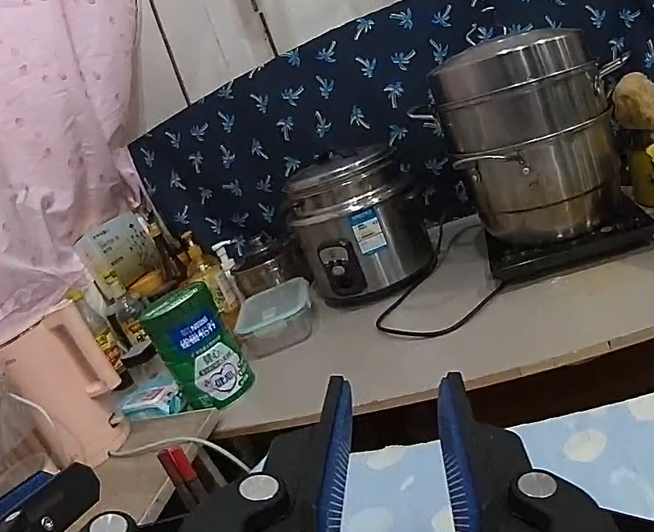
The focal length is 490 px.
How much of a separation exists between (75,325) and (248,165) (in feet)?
2.151

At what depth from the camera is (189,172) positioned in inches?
49.33

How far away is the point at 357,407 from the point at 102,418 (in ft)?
1.349

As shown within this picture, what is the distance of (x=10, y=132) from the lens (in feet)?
3.023

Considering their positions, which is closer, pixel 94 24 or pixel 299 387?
pixel 299 387

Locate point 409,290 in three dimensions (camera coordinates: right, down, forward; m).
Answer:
(0.151, 0.046, 0.903)

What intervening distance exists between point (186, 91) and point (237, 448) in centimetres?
96.9

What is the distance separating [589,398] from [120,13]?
138.3 centimetres

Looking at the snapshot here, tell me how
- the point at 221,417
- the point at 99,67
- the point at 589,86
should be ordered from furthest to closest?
1. the point at 99,67
2. the point at 221,417
3. the point at 589,86

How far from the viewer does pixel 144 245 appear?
1.258 meters

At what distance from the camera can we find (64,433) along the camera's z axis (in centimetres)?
65.8

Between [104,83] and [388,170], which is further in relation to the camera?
[104,83]

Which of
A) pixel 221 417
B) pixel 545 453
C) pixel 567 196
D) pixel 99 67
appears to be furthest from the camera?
pixel 99 67

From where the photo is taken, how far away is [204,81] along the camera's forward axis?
4.094 feet

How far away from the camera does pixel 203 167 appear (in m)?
1.238

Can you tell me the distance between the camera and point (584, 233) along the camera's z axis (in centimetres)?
70.7

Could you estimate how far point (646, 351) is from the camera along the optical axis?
2.035 ft

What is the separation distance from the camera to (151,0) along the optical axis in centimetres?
119.6

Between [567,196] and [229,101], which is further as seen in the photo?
[229,101]

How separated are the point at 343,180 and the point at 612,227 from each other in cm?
46.5

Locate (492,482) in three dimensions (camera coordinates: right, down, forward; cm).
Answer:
(2.8, 3.8, 7.8)

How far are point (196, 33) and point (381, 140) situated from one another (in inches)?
23.63

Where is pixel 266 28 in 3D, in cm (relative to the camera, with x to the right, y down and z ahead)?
(-16.8, -59.9, 116.0)
